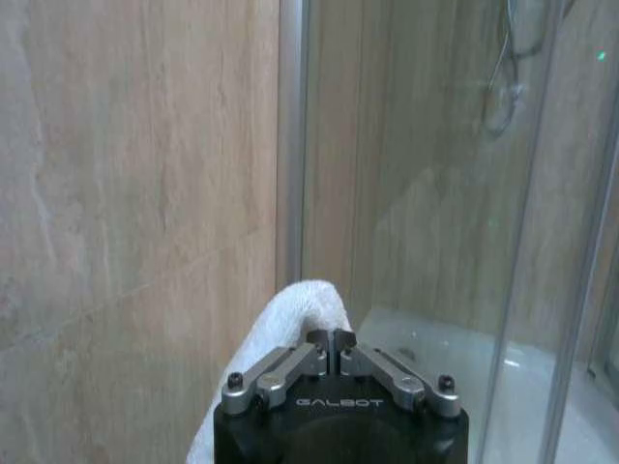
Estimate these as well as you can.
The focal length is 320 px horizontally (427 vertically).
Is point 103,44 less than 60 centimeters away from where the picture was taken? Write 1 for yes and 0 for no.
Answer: 1
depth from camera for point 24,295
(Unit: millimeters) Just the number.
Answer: 253
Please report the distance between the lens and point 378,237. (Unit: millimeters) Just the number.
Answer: 534
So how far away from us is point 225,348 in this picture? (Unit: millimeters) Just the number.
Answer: 490
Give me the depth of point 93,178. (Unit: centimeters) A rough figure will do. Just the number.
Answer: 29
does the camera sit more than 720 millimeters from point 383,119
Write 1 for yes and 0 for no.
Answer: 0
